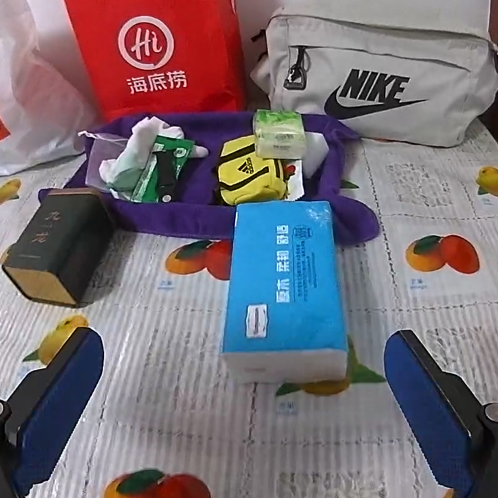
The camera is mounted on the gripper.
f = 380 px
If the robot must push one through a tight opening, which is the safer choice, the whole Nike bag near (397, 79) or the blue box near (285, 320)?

The blue box.

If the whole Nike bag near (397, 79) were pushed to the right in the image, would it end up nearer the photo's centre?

No.

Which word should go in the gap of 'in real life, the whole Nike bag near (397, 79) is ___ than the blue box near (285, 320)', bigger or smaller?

Bigger.

